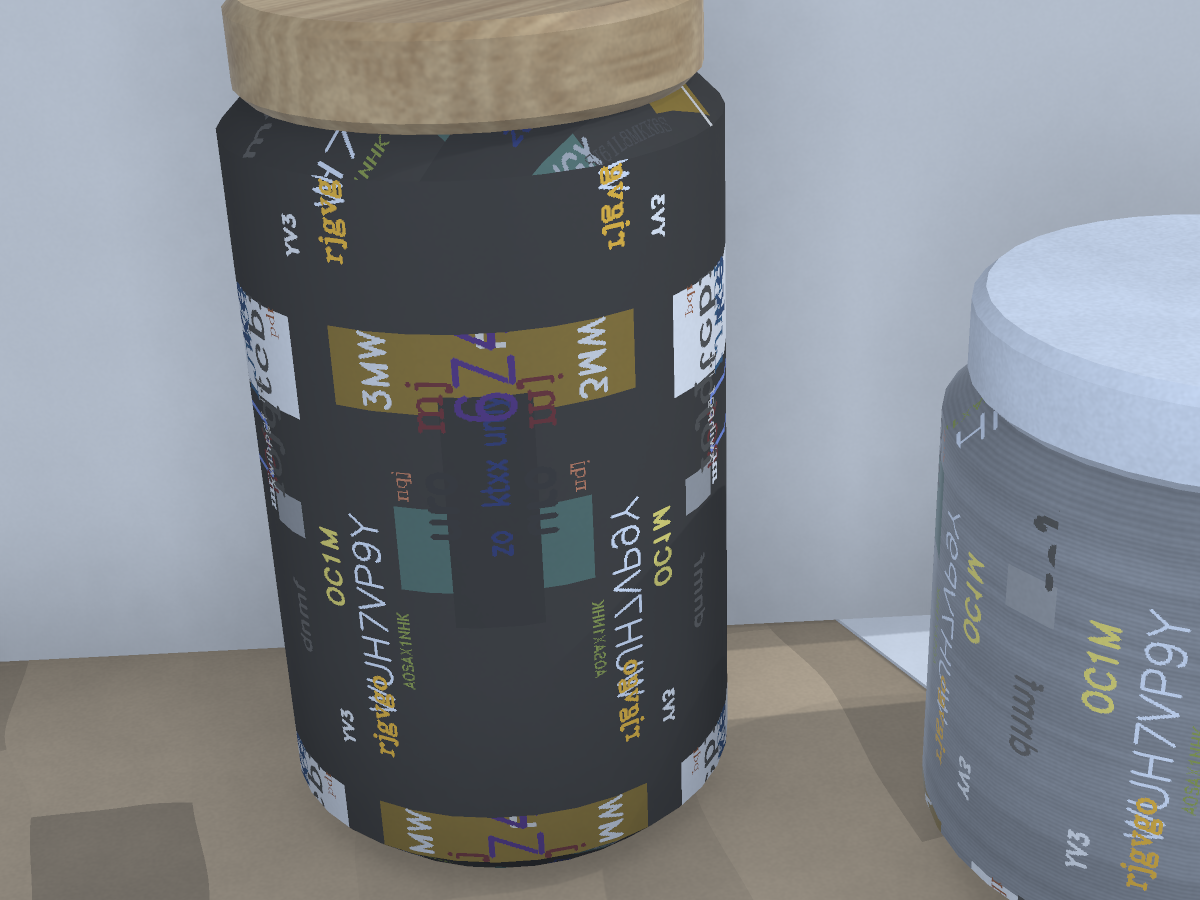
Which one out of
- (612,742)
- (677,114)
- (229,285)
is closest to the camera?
(677,114)

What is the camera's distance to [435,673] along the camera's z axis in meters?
0.261

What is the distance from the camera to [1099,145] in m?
0.309

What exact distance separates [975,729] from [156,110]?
17.5cm

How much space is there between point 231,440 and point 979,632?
0.151 m

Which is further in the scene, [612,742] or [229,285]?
[229,285]

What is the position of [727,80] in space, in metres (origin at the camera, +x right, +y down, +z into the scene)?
(0.023, -0.066, 0.302)

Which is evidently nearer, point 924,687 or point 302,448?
point 302,448

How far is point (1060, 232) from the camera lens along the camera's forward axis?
0.900 ft

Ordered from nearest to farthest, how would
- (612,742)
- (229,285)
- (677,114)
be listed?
(677,114) < (612,742) < (229,285)

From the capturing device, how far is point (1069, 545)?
23.1 centimetres

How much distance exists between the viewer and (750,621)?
349 millimetres

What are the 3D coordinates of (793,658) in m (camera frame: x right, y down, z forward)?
(0.039, 0.042, 0.338)

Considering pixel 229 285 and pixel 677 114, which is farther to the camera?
pixel 229 285

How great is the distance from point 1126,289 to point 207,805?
0.178 meters

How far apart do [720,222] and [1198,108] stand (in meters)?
0.105

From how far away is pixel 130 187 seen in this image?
1.003ft

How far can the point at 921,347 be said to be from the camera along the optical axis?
1.066 ft

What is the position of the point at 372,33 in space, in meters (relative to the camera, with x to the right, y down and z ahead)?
(-0.030, -0.055, 0.224)

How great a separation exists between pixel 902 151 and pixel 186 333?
0.448 feet

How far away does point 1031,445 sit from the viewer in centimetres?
23.8

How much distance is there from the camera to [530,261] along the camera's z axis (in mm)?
233

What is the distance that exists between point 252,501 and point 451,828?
0.297ft
